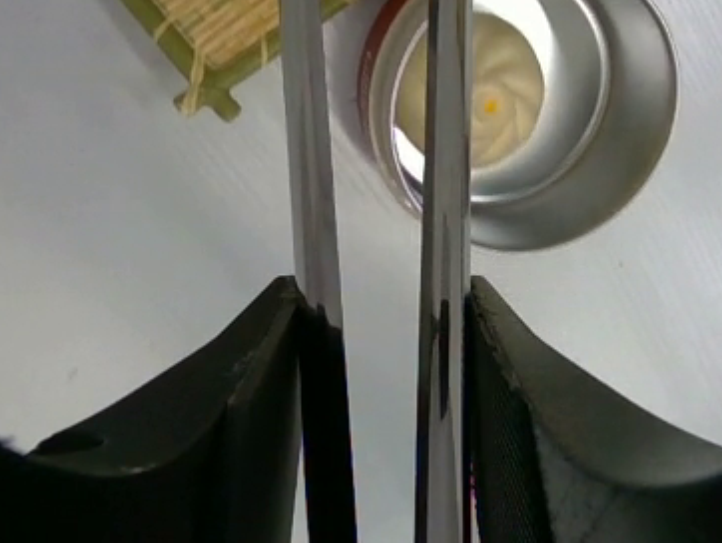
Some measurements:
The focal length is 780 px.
**distance the point at [114, 442] and the point at [100, 96]
Report lengths in meters. Round it. Format: JSON**
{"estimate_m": 0.24}

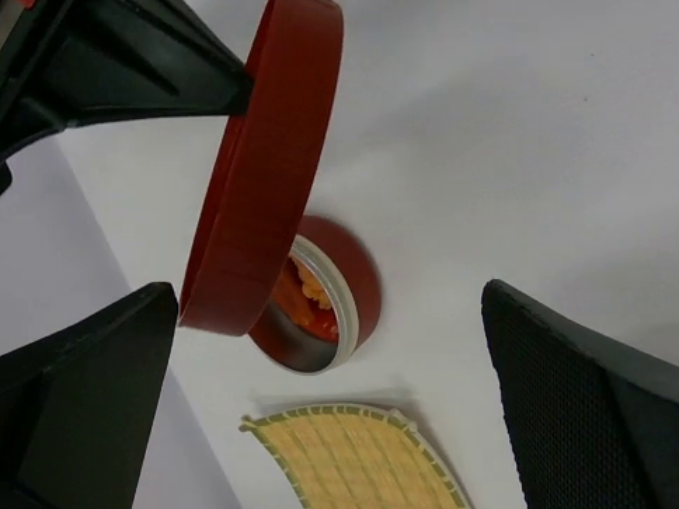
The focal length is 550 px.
**distance the point at [386, 376] and the point at [163, 161]
Report lengths in meters. Round it. Format: JSON**
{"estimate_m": 0.28}

